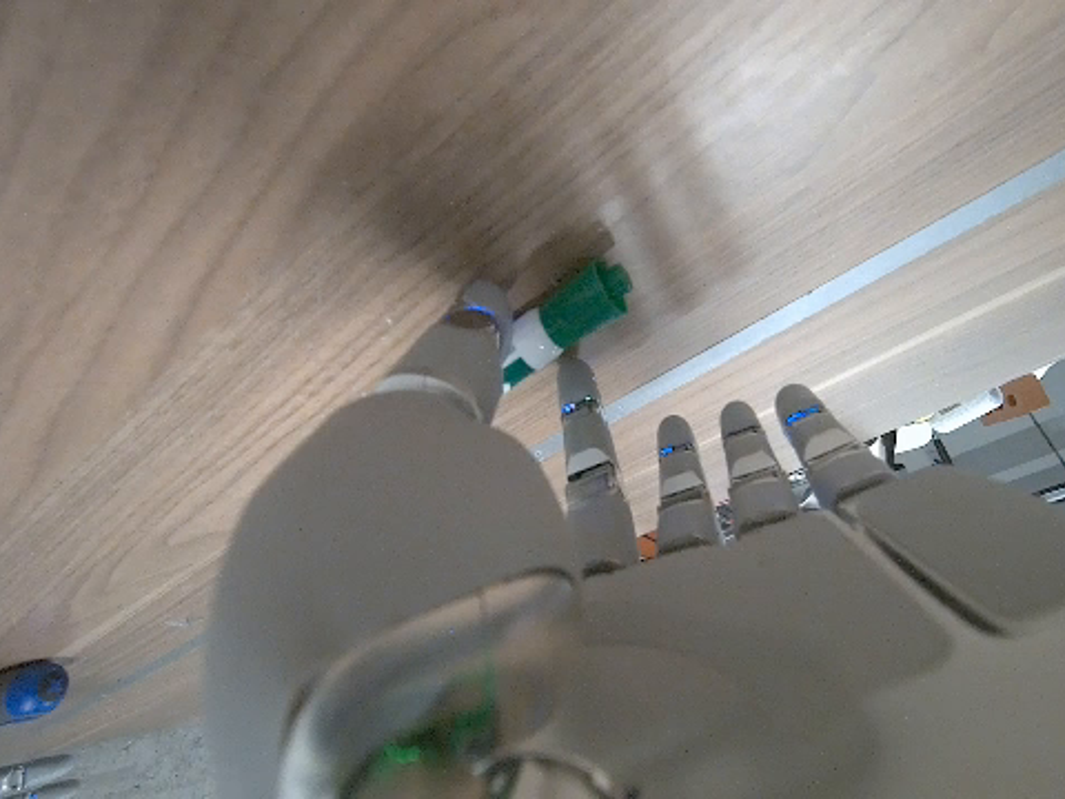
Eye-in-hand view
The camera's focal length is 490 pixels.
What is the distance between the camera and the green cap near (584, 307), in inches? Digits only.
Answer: 5.8
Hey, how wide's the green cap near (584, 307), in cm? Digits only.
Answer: 1.5
